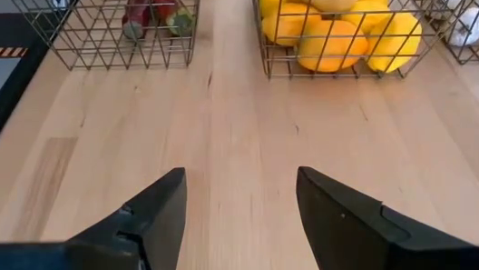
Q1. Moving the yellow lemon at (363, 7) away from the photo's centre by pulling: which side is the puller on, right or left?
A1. right

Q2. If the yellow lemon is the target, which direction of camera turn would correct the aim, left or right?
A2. right

